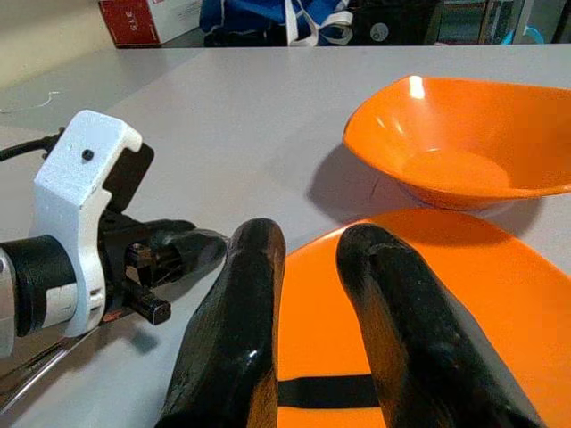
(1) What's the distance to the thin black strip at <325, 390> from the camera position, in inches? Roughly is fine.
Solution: Depth: 7 in.
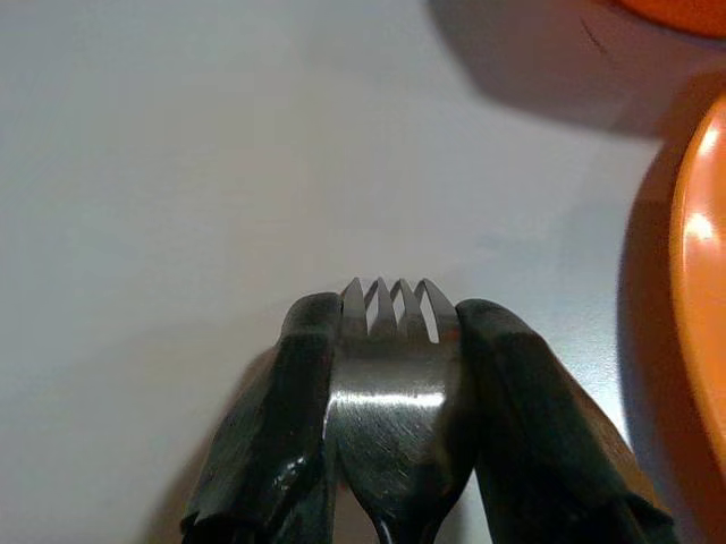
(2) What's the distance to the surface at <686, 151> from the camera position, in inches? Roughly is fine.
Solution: Depth: 5 in.
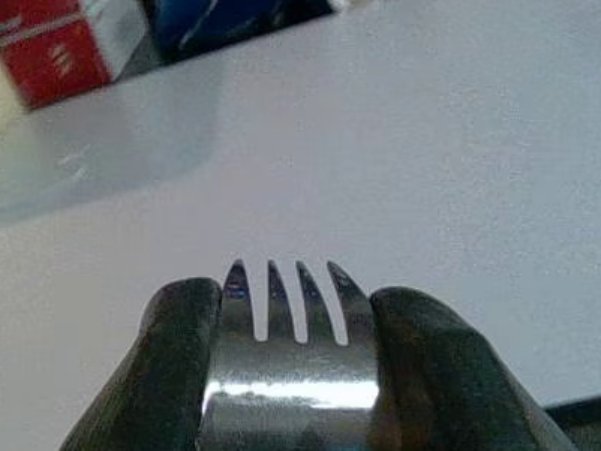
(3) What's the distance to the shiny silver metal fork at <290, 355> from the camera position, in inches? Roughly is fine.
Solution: Depth: 3 in.
